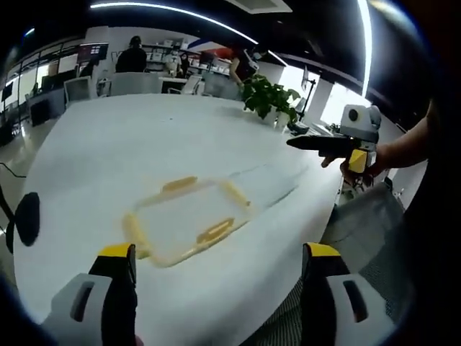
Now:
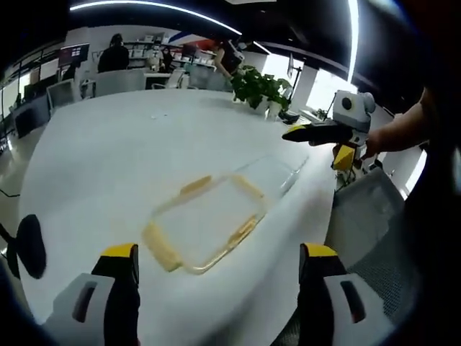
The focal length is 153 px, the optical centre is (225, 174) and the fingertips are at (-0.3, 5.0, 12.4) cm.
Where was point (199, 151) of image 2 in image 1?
[196, 154]
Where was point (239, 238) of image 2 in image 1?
[211, 240]
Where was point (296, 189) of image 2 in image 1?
[288, 201]
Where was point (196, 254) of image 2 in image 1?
[165, 248]
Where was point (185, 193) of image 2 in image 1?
[167, 190]
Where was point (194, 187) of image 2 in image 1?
[177, 185]
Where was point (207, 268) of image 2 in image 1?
[174, 263]
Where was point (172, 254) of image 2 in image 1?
[143, 243]
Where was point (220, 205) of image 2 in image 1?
[201, 206]
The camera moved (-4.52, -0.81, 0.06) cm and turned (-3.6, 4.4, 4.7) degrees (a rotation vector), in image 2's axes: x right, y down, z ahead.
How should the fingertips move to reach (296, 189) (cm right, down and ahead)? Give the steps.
Match in image 1: (288, 201)
Lens distortion: too large to triangulate
Estimated depth ≈ 33.2 cm
Right of the camera ≈ 16.7 cm
Down from the camera ≈ 3.6 cm
Offset = (right, down, depth) − fingertips = (16.7, 3.6, 33.2) − (-0.3, 5.0, 12.4) = (17.0, -1.4, 20.8) cm
Between the fingers? no
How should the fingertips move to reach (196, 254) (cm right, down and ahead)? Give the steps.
Match in image 1: (165, 248)
Lens distortion: too large to triangulate
Estimated depth ≈ 16.6 cm
Right of the camera ≈ -3.6 cm
Down from the camera ≈ 9.7 cm
Offset = (right, down, depth) − fingertips = (-3.6, 9.7, 16.6) − (-0.3, 5.0, 12.4) = (-3.3, 4.7, 4.2) cm
Between the fingers? no
